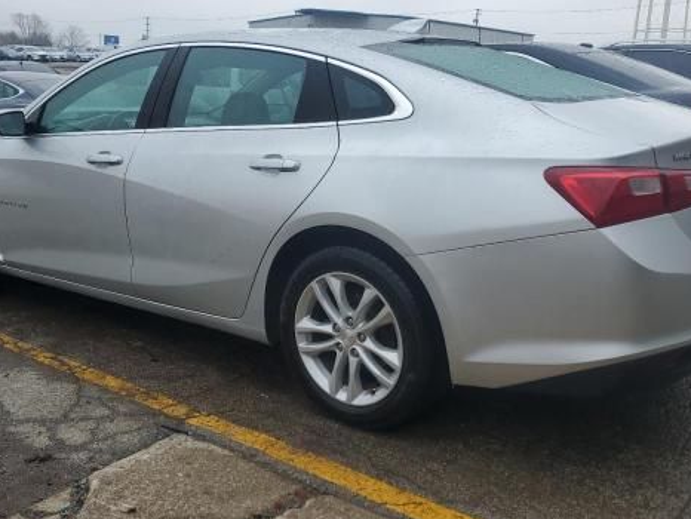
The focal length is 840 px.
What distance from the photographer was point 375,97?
3228mm

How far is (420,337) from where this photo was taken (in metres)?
2.97

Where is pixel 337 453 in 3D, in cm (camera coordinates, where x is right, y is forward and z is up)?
(-3, 312, -71)

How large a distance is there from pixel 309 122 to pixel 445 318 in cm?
101

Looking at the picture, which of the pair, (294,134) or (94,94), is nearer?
(294,134)

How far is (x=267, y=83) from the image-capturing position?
3.59 m

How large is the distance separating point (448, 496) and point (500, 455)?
1.24 feet

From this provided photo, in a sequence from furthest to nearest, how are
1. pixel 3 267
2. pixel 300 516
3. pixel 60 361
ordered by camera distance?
1. pixel 3 267
2. pixel 60 361
3. pixel 300 516

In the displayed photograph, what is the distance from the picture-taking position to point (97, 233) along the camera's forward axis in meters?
4.10

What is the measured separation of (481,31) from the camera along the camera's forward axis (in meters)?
12.0

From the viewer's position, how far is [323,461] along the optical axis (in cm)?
305

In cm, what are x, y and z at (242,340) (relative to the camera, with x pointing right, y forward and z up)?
(-54, 437, -42)

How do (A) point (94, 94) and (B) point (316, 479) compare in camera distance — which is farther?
(A) point (94, 94)

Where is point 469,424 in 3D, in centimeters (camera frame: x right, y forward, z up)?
(49, 337, -66)

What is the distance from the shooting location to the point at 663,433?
10.7 ft

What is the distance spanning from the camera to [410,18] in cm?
1221

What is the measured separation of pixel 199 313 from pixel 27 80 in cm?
875

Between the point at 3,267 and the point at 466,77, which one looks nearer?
the point at 466,77

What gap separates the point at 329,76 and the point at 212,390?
4.78ft

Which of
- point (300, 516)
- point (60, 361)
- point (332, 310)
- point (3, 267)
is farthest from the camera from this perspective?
point (3, 267)

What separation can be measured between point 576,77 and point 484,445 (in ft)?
5.39

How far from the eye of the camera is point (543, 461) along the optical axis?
3.09 meters

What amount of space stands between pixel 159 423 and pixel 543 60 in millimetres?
4241
